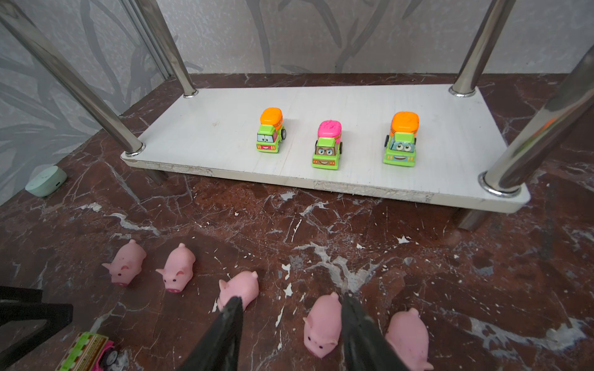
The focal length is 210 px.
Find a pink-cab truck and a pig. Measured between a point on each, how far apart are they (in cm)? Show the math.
Pink-cab truck: pixel (329, 144), depth ≈ 22.4 cm
Pig: pixel (124, 267), depth ≈ 25.2 cm
Difference in the image plane ≈ 27.4 cm
Depth difference = 25.2 - 22.4 = 2.8 cm
Straight-line distance = √(difference in the image plane² + depth difference²) = √(27.4² + 2.8²) = 27.5 cm
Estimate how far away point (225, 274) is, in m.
0.253
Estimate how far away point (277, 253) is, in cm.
25.9
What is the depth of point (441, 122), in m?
0.259
